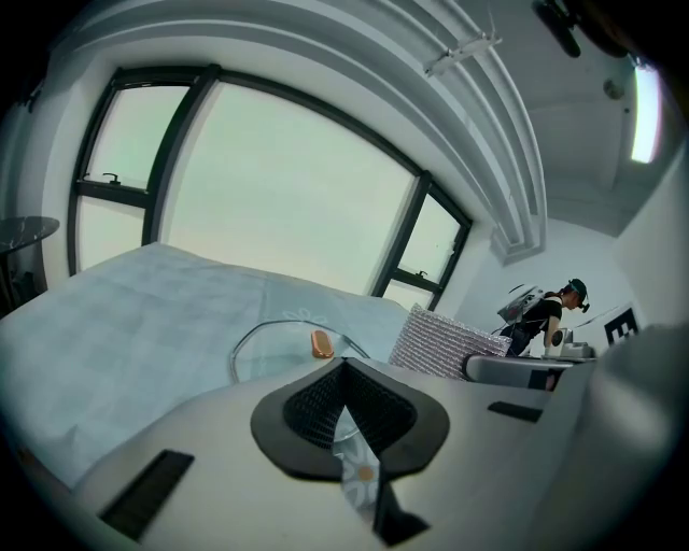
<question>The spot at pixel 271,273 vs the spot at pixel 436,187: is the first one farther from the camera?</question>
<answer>no</answer>
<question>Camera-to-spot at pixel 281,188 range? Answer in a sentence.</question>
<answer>Seen from the camera, the spot at pixel 281,188 lies at a depth of 878 millimeters.</answer>
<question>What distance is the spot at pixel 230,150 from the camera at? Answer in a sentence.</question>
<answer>The distance from the camera to the spot at pixel 230,150 is 683 millimeters.</answer>
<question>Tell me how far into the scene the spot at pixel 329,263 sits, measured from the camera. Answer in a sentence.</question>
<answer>The spot at pixel 329,263 appears at a camera distance of 1161 millimeters.</answer>
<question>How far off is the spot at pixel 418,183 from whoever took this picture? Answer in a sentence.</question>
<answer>Measured from the camera, the spot at pixel 418,183 is 1138 millimeters away.</answer>
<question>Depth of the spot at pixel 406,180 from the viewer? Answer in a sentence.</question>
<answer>Seen from the camera, the spot at pixel 406,180 lies at a depth of 1145 millimeters.</answer>
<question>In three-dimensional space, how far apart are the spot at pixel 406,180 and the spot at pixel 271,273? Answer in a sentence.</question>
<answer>A straight line from the spot at pixel 406,180 to the spot at pixel 271,273 would be 1220 millimeters long.</answer>
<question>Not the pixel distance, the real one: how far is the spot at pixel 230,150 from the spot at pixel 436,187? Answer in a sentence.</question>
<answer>The actual distance between the spot at pixel 230,150 and the spot at pixel 436,187 is close to 1545 millimeters.</answer>
